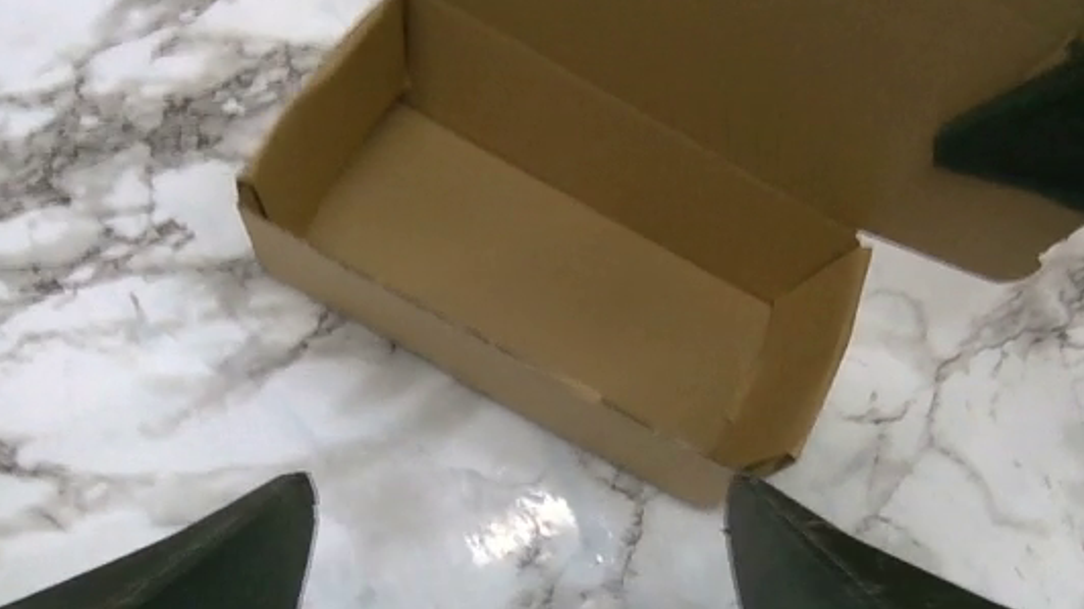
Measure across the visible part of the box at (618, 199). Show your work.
True size ≈ 23.2 cm
Endpoints: (239, 199), (1036, 199)
Size in the image = 1036 - 239 = 797 px
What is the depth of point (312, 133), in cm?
25.6
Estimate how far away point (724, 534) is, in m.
0.276
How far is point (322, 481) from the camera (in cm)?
25.4
